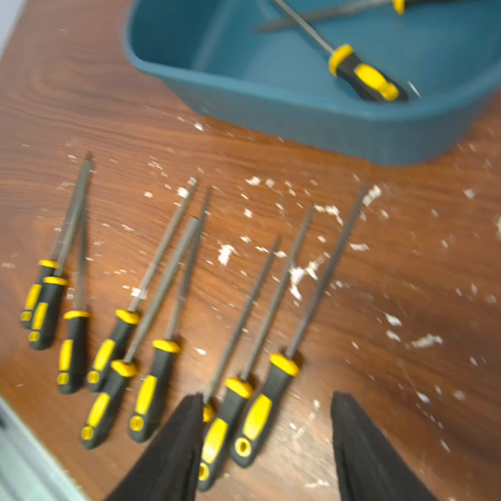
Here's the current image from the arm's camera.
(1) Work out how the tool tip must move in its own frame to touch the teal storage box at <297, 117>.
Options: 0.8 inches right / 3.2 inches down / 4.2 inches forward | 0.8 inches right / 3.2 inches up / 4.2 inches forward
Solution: 0.8 inches right / 3.2 inches up / 4.2 inches forward
